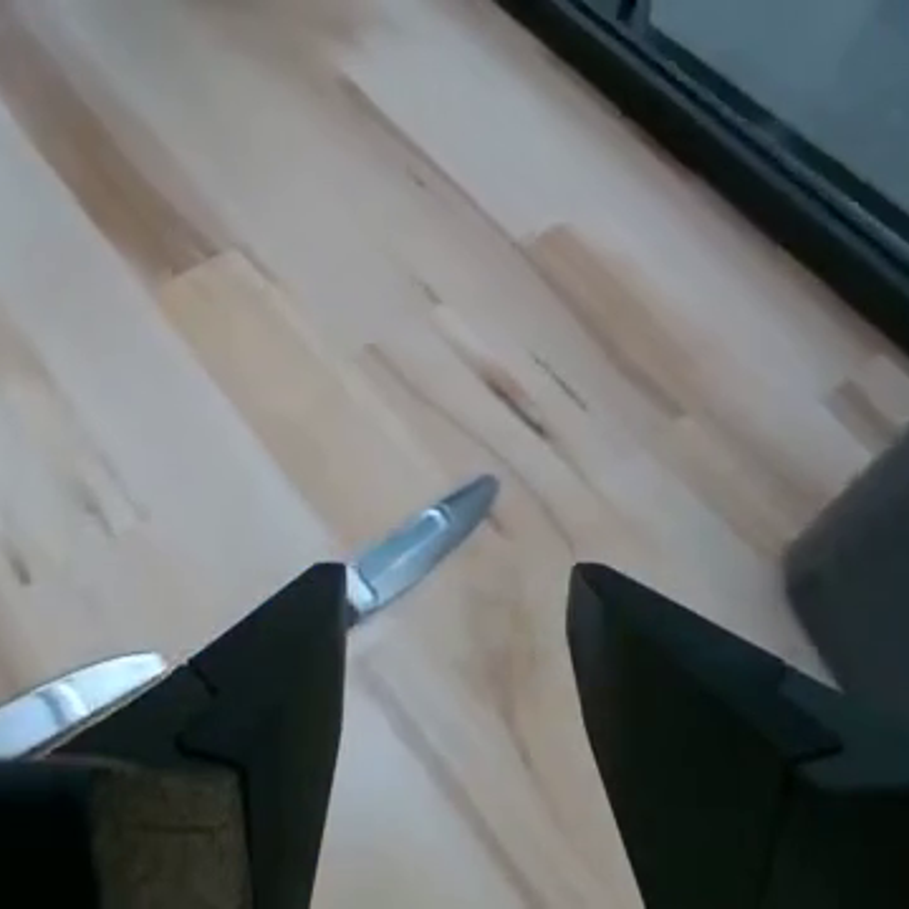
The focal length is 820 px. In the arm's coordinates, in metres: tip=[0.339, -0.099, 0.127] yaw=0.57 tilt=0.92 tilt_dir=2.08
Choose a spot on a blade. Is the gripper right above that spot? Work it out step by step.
Blade: pixel (387, 566)
Spot straight below the gripper: (393, 783)
Offset right in the picture ≈ -0.001 m
Offset up in the picture ≈ 0.063 m
Picture right, in the arm's axes = (cos(yaw), sin(yaw)) = (cos(0.57), sin(0.57)) = (0.842, 0.540)
Picture up, in the arm's axes = (-sin(yaw), cos(yaw)) = (-0.540, 0.842)
Move = offset right × picture right + offset up × picture up = -0.001 × (0.842, 0.540) + 0.063 × (-0.540, 0.842) = (-0.035, 0.053) m
Goal = tip + move = (0.339, -0.099) + (-0.035, 0.053) = (0.304, -0.046) m
Length of the move = √((-0.035)² + 0.053²) = 0.064 m
Lined up (within 0.02 m)? 0.064 ≥ 0.02, so no
